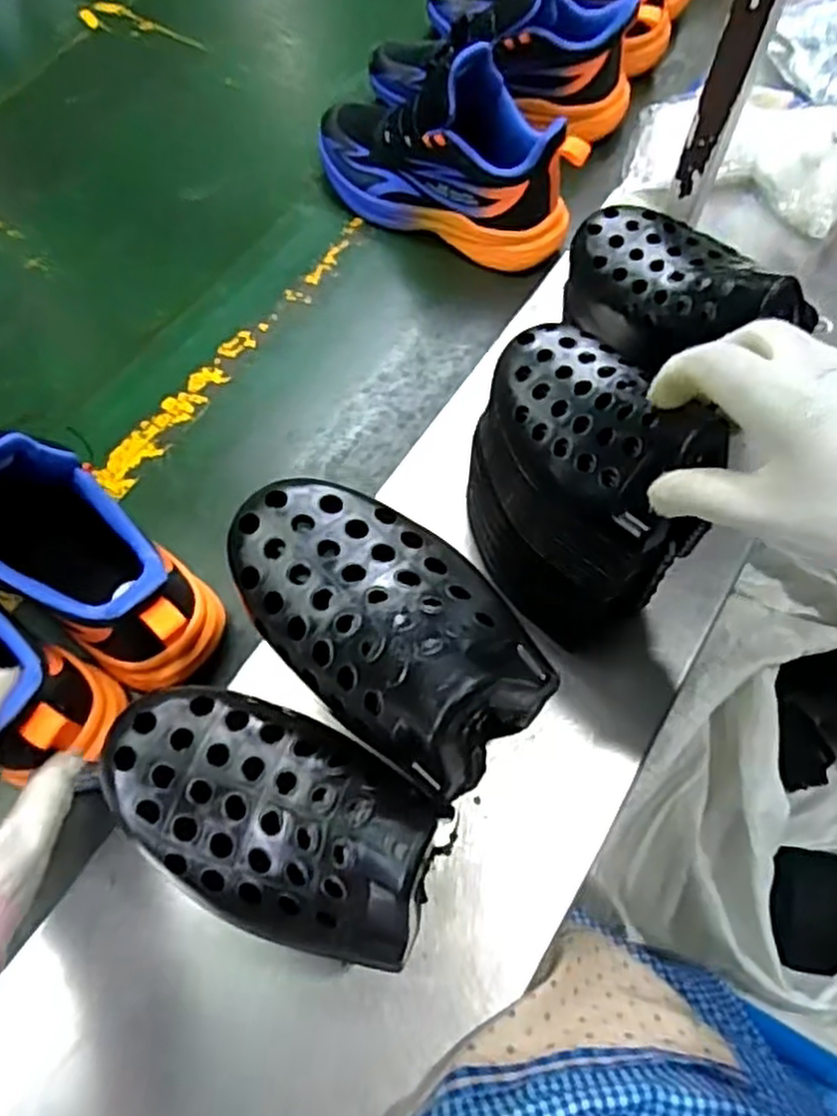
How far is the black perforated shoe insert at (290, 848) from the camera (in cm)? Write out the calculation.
Opposite edges: (100, 760), (424, 887)
Real size across the line of sight ≈ 13.7 cm
Apparent size = √((424 − 100)² + (887 − 760)²) = 348 px
Focal length ≈ 760 px
Distance = focal length × real size / apparent size = 760 × 13.7 / 348 = 29.9 cm
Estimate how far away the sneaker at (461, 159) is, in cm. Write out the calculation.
Opposite edges: (318, 139), (574, 141)
Real size across the line of sight ≈ 21.4 cm
Apparent size = √((574 − 318)² + (141 − 139)²) = 256 px
Distance = focal length × real size / apparent size = 760 × 21.4 / 256 = 63.5 cm
